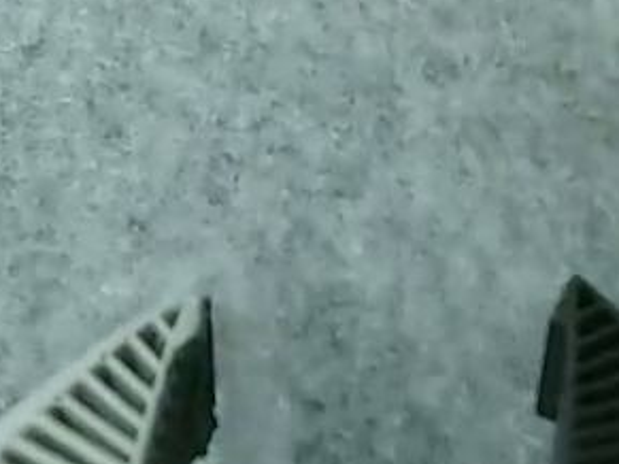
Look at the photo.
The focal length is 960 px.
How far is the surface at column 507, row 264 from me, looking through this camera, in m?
roughly 0.172m
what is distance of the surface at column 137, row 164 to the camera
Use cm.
roughly 17.3cm
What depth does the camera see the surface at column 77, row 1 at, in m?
roughly 0.181m
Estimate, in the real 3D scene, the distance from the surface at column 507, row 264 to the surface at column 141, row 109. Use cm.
roughly 7.2cm
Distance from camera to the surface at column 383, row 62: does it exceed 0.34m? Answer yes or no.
no
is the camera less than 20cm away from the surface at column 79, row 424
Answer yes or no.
yes
